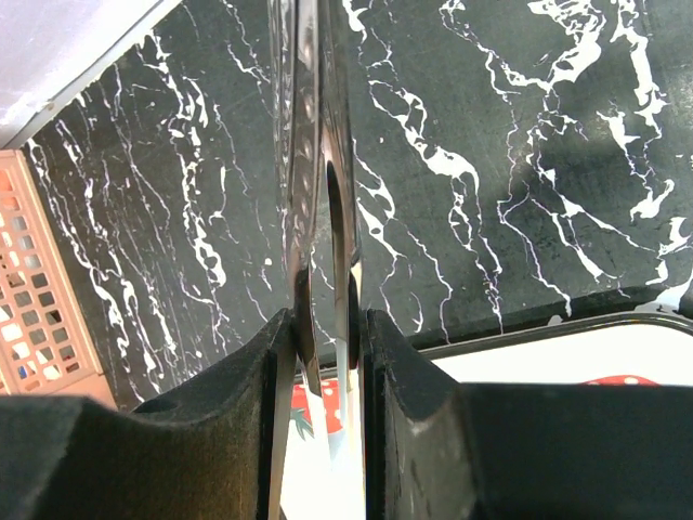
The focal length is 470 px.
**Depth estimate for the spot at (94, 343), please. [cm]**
52.2 cm

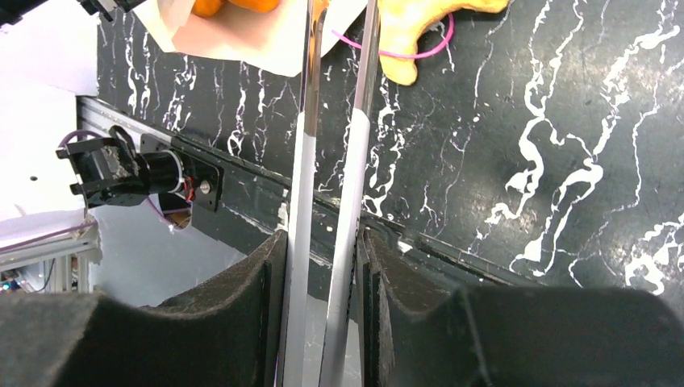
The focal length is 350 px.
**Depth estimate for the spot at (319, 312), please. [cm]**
43.9 cm

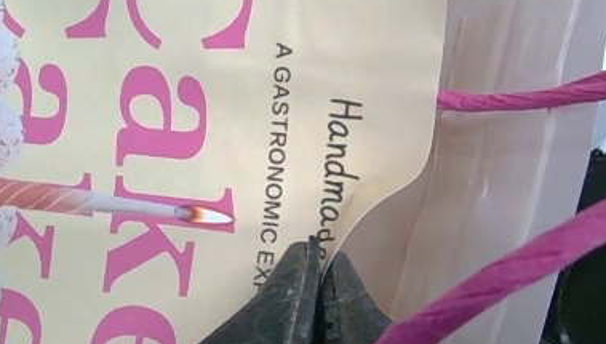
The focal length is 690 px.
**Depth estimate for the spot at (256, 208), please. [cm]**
15.7 cm

